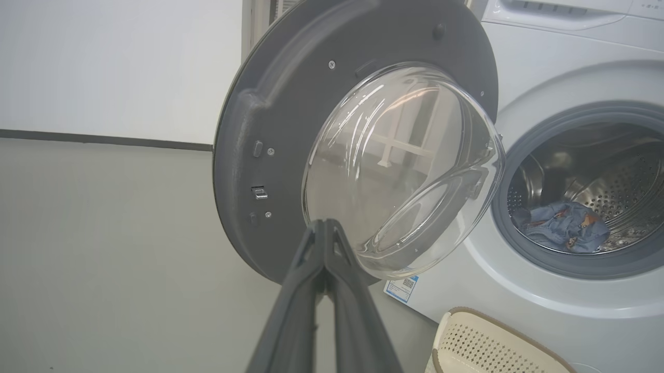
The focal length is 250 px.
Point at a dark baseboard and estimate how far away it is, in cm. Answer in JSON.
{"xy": [103, 140], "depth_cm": 134.3}
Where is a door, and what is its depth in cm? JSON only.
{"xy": [358, 140], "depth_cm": 27.0}
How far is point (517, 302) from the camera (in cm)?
51.8
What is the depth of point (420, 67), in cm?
28.9
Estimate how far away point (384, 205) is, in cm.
28.8
